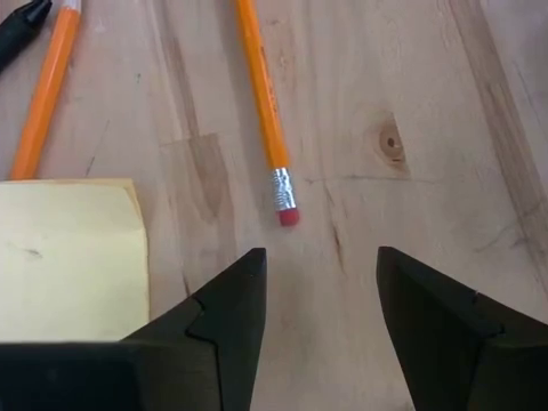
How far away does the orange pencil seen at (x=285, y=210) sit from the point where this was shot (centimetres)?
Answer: 13.2 cm from the camera.
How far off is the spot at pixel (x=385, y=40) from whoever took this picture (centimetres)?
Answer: Around 13.9 cm.
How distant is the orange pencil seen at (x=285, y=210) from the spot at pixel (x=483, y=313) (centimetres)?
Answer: Approximately 7.7 cm.
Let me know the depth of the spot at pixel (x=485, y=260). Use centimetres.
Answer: That's 12.2 cm.
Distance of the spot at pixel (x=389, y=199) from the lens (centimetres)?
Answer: Looks like 12.9 cm.
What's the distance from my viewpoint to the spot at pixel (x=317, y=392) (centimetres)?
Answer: I'd estimate 12.1 cm.
